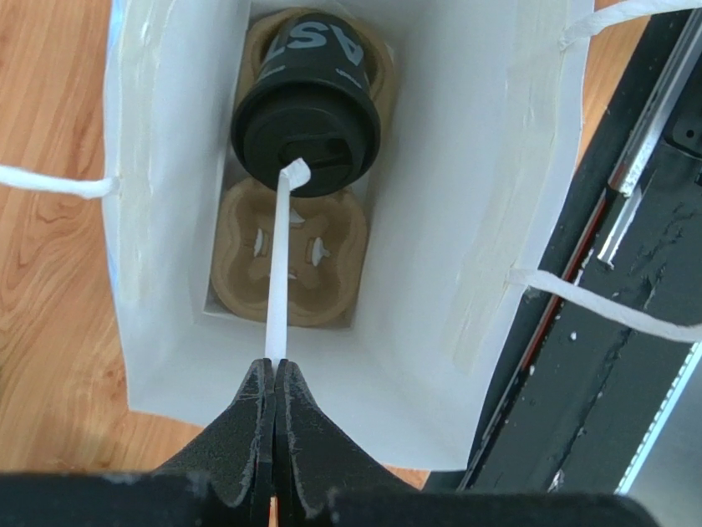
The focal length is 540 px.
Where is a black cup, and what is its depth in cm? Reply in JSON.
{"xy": [306, 115], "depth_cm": 29.8}
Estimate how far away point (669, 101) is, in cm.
42.2
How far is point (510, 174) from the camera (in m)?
0.197
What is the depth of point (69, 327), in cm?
43.4
